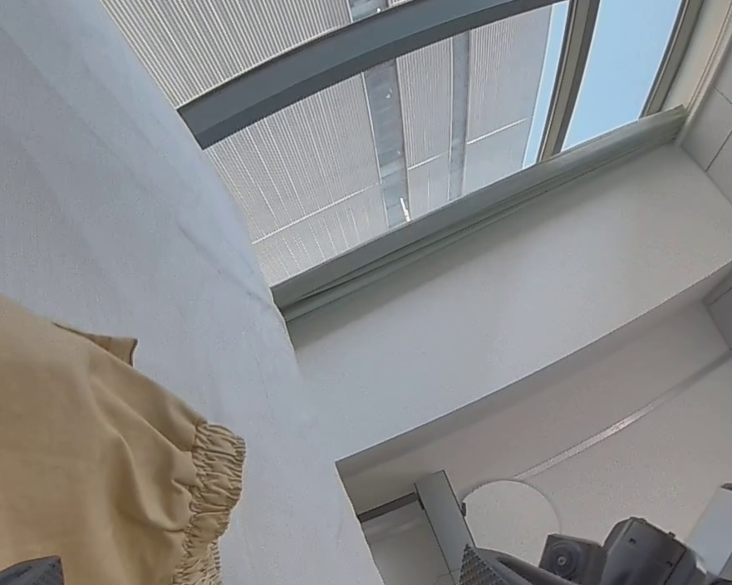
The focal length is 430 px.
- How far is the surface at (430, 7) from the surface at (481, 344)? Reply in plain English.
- About 1.40 m.
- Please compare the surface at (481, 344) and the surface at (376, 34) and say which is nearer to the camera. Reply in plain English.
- I'd say the surface at (376, 34).
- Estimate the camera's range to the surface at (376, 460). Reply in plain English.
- I'd estimate 2.26 m.
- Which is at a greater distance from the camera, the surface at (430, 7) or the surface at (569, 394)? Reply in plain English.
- The surface at (569, 394) is further away.
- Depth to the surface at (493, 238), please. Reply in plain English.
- It's about 2.19 m away.
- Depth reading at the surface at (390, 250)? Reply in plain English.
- 2.02 m, roughly.
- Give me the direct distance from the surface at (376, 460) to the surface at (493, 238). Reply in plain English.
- Looks like 1.30 m.
